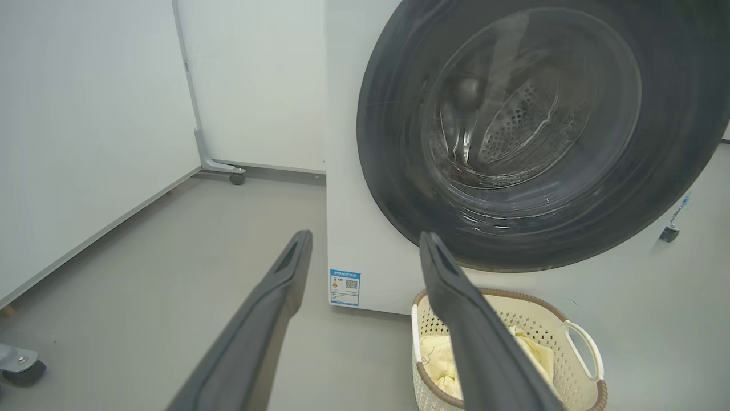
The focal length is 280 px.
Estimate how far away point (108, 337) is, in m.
0.567
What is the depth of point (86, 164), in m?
0.697
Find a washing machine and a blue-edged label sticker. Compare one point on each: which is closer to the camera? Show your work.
Washing machine: pixel (528, 113), depth ~ 43.3 cm
Blue-edged label sticker: pixel (343, 278), depth ~ 58.9 cm
Compare the depths: 43.3 < 58.9
Closer to the camera: washing machine
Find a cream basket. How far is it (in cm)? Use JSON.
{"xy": [523, 310], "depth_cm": 54.5}
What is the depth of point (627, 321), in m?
0.662
